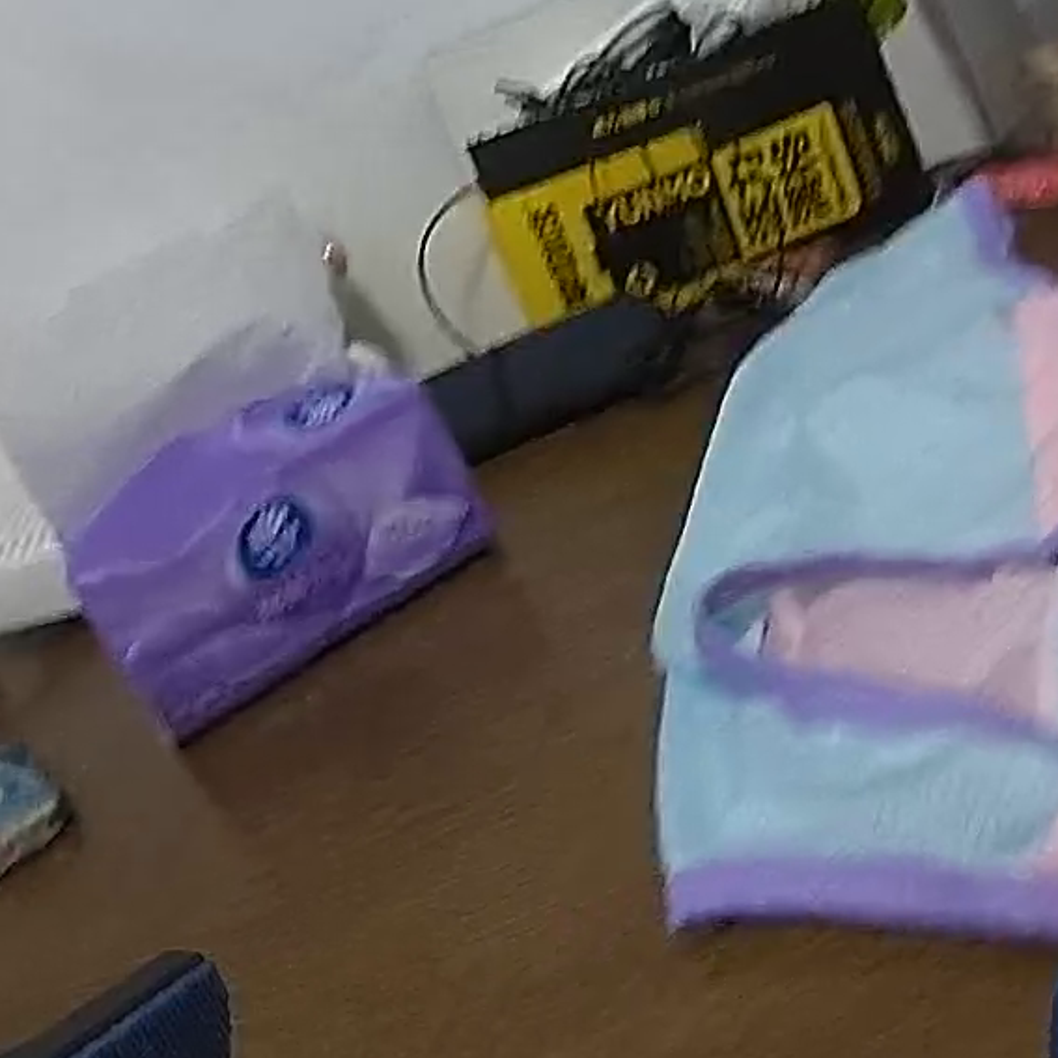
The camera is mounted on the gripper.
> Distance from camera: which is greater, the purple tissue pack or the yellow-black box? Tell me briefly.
That would be the yellow-black box.
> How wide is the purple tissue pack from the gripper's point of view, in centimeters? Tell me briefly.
8.7 cm, roughly.
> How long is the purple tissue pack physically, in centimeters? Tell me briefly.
Best guess, 13.6 cm.
